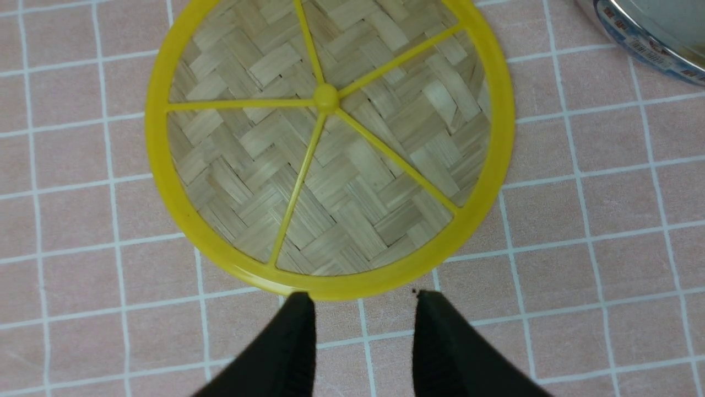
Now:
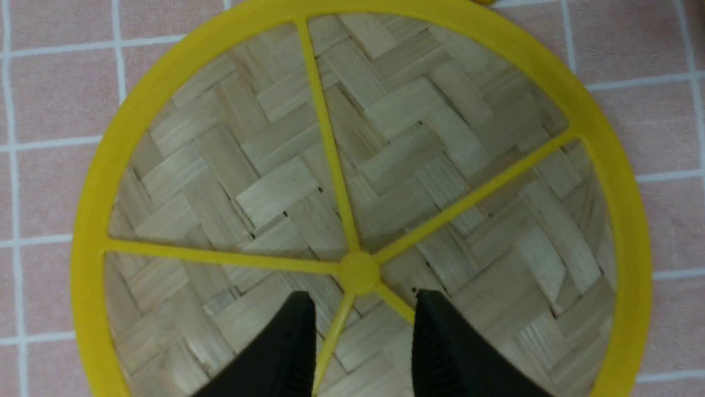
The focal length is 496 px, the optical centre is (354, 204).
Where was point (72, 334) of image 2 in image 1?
[145, 175]
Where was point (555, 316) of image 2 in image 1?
[450, 134]
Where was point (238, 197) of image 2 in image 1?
[250, 69]
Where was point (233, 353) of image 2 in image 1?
[252, 161]
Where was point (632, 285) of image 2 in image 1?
[502, 116]
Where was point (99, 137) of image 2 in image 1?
[157, 49]
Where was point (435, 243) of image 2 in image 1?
[373, 87]
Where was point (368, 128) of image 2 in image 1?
[330, 24]
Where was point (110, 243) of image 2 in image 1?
[170, 106]
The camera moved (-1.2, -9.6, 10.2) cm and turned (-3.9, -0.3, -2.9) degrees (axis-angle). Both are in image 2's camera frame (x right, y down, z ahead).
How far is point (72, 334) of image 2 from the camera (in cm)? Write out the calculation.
Same point in image 1: (145, 175)
Lens distortion: small
Corrected for the turn = (145, 175) rotated by (3.9, 0.3, 2.9) degrees = (149, 130)
Disparity in y = 130 − 334 = -204 px
Pixels from centre = 130 − 204 = -74 px
Depth = (focal length × move down − pixels from centre × move ahead) / disparity = (496 × (-9.6) − (-74) × 10.2) / (-204) = (-4761.6 − (-754.8)) / (-204) = -4006.8 / (-204) = 19.6 cm
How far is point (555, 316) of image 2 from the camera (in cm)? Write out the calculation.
Same point in image 1: (450, 134)
Lens distortion: small
Corrected for the turn = (450, 134) rotated by (3.9, 0.3, 2.9) degrees = (458, 104)
Disparity in y = 104 − 316 = -212 px
Pixels from centre = 104 − 204 = -100 px
Depth = (focal length × move down − pixels from centre × move ahead) / disparity = (496 × (-9.6) − (-100) × 10.2) / (-212) = (-4761.6 − (-1020)) / (-212) = -3741.6 / (-212) = 17.6 cm
